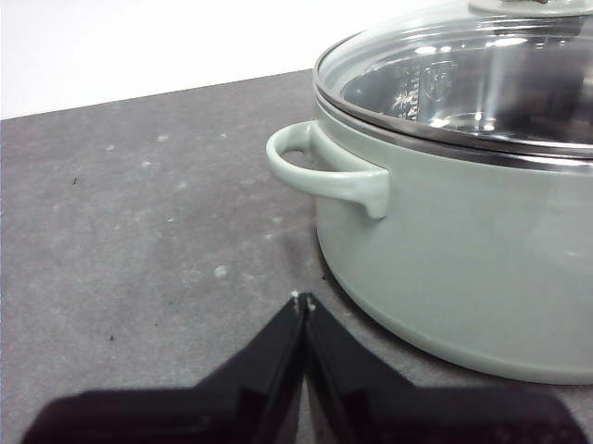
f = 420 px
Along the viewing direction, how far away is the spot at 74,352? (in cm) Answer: 27.3 cm
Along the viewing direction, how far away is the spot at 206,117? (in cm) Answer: 60.3 cm
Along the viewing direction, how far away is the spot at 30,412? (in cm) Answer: 24.0 cm
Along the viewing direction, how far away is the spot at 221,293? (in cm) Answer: 30.5 cm
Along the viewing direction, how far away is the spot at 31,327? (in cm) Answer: 29.5 cm
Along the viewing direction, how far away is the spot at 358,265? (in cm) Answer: 23.5 cm
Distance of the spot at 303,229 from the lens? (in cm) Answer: 36.0 cm
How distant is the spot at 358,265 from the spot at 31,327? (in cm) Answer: 23.3 cm
